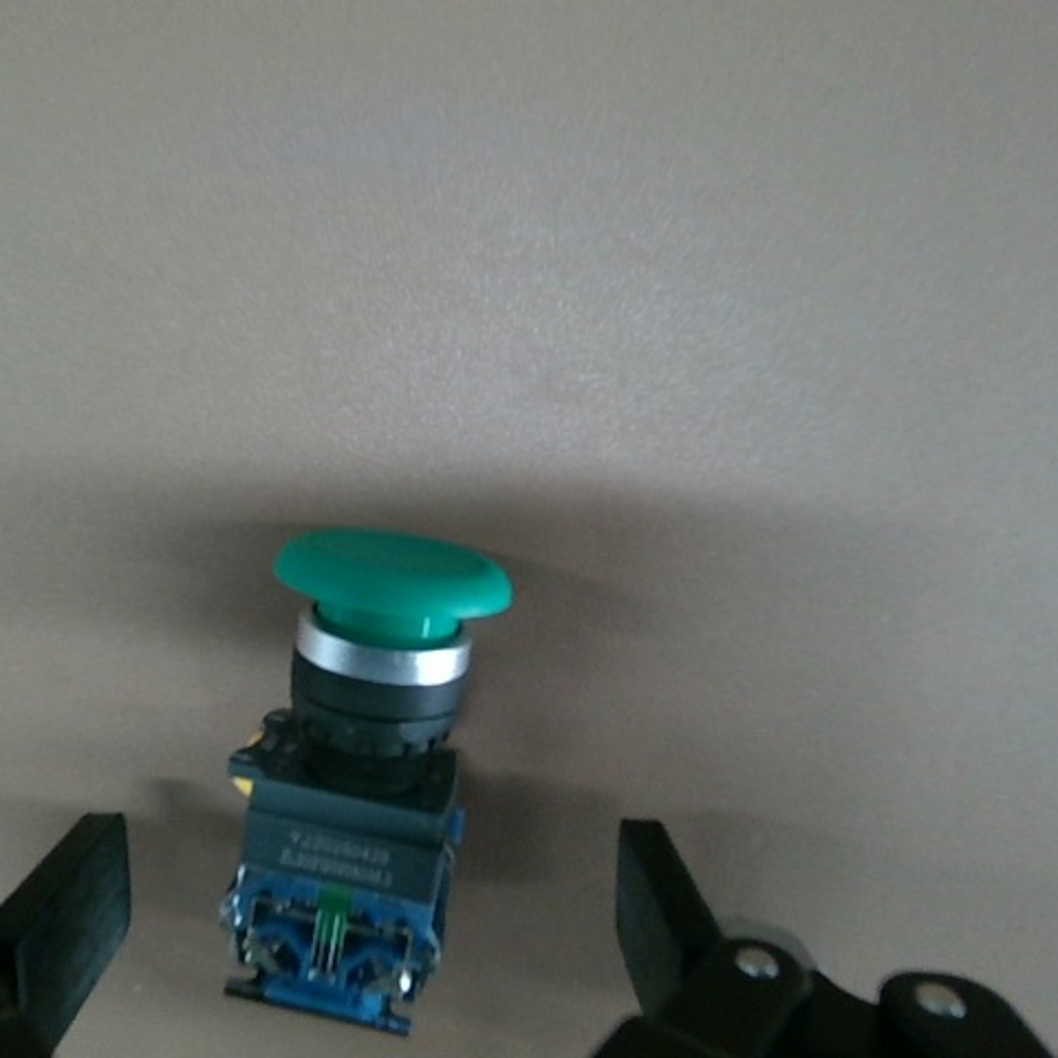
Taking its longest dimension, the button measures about 39 mm.
